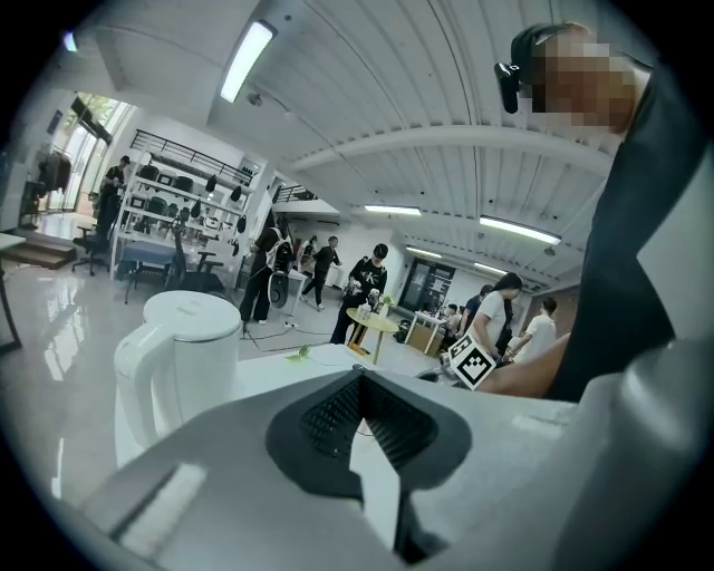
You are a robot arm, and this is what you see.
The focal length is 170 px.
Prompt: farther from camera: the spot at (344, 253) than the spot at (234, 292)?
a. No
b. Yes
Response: b.

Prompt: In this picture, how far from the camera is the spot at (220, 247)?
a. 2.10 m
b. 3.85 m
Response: a.

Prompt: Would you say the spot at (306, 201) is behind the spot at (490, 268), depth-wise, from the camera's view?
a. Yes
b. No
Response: a.

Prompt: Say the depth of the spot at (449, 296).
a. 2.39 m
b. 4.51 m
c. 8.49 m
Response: b.

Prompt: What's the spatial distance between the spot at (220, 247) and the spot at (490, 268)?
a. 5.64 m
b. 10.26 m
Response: a.

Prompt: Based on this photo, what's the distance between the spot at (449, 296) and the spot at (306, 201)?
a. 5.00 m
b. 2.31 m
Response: a.

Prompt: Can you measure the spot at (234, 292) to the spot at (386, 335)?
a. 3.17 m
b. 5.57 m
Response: a.

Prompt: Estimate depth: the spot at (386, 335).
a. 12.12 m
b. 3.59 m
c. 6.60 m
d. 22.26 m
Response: b.

